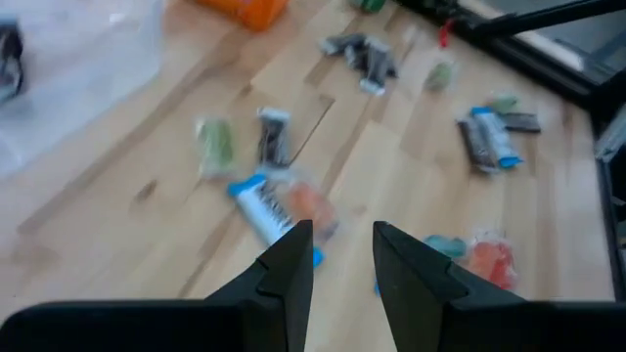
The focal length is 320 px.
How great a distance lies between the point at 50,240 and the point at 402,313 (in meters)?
0.24

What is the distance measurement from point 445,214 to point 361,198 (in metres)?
0.09

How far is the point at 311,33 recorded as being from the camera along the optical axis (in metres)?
0.41

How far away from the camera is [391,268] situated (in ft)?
0.28

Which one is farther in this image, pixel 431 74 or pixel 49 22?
pixel 431 74

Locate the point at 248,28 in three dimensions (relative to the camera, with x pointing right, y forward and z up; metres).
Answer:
(-0.080, 0.378, 0.180)

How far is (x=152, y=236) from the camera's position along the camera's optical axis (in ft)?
0.76

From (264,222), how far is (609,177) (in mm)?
492

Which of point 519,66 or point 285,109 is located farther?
point 519,66

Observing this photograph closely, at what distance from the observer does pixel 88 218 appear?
224 millimetres

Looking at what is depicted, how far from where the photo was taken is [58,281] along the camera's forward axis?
0.658 ft

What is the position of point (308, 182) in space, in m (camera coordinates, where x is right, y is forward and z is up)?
(-0.007, 0.293, -0.003)

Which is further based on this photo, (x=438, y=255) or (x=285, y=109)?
(x=285, y=109)

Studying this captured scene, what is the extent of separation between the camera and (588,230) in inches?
14.63

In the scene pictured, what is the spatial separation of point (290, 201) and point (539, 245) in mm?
274

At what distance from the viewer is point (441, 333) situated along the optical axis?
0.200ft

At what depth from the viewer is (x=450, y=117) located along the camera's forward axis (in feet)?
1.32

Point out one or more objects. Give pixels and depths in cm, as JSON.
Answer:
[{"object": "blue-and-white bar", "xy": [261, 207], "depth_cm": 25.6}]
